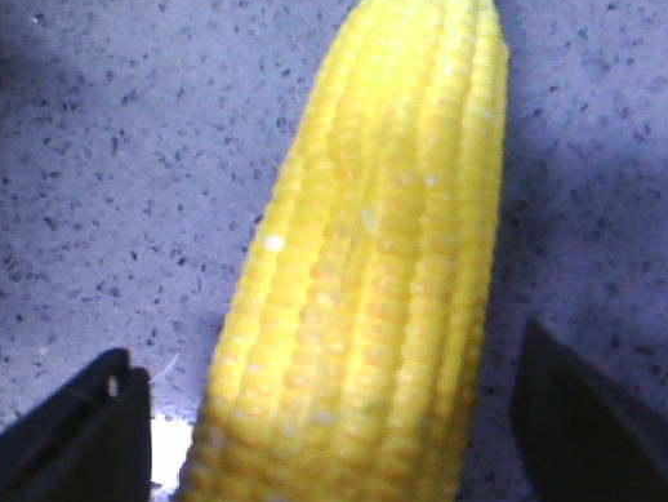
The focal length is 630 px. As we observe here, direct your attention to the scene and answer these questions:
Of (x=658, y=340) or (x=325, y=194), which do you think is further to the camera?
(x=658, y=340)

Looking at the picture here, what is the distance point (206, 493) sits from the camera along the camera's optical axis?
0.108 m

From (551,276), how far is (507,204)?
20 mm

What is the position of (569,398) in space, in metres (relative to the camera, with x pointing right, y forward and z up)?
(0.034, 0.094, -0.021)

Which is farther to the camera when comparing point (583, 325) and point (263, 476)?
point (583, 325)

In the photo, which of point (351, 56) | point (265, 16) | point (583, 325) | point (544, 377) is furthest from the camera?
point (265, 16)

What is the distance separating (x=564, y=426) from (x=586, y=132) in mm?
93

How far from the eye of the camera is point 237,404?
0.362 feet

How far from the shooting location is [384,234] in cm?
11.2

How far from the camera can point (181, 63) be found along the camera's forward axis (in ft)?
0.559

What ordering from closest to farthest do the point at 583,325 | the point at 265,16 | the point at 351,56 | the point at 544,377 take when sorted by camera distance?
the point at 544,377 → the point at 351,56 → the point at 583,325 → the point at 265,16

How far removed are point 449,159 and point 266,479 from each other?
64mm

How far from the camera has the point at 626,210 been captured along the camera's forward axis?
0.498 ft

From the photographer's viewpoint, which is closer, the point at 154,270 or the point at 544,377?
the point at 544,377

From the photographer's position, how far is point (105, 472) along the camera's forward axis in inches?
3.40

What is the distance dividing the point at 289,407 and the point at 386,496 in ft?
0.068

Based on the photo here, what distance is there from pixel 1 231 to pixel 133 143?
0.042 meters

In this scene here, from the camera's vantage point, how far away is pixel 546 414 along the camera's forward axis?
0.295ft

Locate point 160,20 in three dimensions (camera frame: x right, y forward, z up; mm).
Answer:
(-48, 173, 64)

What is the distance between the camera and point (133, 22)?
0.572ft

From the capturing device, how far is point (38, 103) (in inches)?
6.81

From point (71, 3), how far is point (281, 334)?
127 mm

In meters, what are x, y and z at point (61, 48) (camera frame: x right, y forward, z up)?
(-0.077, 0.175, 0.057)
